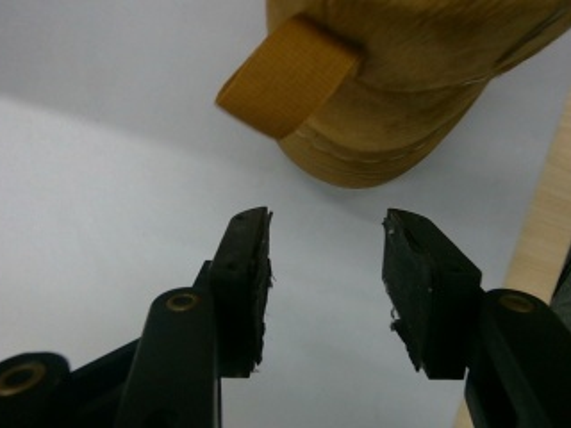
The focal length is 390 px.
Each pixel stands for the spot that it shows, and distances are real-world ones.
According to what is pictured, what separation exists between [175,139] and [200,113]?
2.0cm

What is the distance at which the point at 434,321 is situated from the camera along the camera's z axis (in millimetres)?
74

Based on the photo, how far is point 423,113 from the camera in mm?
112

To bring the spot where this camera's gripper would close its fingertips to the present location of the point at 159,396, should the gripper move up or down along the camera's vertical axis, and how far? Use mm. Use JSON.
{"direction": "down", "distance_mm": 17}

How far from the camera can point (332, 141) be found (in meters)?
0.141

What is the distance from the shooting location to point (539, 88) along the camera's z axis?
0.601 feet

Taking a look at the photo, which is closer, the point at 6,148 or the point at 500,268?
the point at 500,268

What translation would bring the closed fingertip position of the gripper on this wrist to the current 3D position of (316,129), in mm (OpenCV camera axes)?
(0, -36, 24)

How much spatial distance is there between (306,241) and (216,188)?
0.055 metres

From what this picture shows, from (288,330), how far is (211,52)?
152mm

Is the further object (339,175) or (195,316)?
(339,175)

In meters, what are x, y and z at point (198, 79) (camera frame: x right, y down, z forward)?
(-0.045, -0.071, 0.205)

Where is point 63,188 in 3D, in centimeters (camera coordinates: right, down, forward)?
(-12.4, -1.4, 21.8)

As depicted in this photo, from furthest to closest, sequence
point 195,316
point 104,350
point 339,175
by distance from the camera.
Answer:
point 104,350 > point 339,175 > point 195,316

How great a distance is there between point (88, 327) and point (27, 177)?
0.300ft

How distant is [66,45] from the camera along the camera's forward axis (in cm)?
21.3

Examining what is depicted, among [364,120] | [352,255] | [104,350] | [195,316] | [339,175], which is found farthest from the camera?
[104,350]

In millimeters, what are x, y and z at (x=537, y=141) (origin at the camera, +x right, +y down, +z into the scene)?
(123, -35, 184)

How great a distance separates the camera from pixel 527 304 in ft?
0.219

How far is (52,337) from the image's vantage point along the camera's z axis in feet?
0.735

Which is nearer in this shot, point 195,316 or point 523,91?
point 195,316

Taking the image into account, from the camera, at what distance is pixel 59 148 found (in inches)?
8.56

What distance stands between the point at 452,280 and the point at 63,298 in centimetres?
22.1

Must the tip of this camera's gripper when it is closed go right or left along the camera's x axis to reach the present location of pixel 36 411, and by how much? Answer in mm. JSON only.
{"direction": "left", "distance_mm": 44}

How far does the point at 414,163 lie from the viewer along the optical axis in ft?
0.574

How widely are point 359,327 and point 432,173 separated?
87 mm

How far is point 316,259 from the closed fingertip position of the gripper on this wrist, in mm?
91
